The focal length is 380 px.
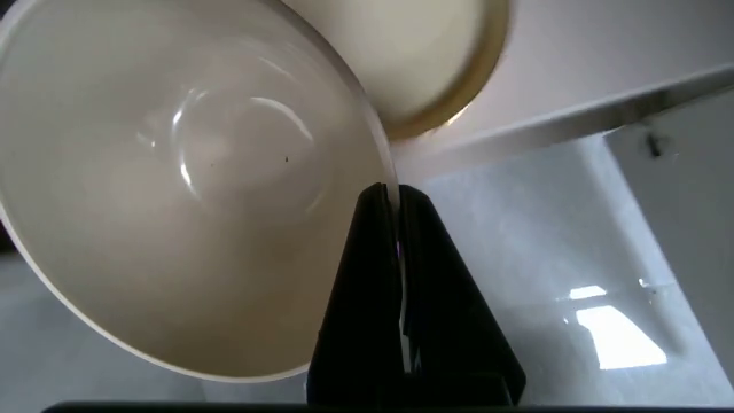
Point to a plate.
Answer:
[450, 57]

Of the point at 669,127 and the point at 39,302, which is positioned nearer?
the point at 669,127

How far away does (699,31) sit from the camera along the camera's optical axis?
0.660 ft

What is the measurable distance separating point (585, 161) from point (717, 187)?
0.29 meters

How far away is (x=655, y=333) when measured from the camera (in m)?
0.57

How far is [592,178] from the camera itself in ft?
1.96

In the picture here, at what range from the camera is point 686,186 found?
361 mm

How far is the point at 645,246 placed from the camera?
0.58 m

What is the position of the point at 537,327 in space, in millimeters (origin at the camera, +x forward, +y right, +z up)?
(629, 288, -204)

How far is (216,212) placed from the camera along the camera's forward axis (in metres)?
0.20

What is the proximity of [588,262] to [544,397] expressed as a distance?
243mm

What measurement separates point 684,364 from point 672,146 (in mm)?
407

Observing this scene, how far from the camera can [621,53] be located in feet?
0.69

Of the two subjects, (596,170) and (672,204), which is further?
(596,170)

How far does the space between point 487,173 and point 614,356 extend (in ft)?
1.15

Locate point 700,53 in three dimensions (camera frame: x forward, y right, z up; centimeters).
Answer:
(20.4, 18.2, 8.3)

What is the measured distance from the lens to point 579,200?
604 millimetres

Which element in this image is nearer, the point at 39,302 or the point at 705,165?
the point at 705,165
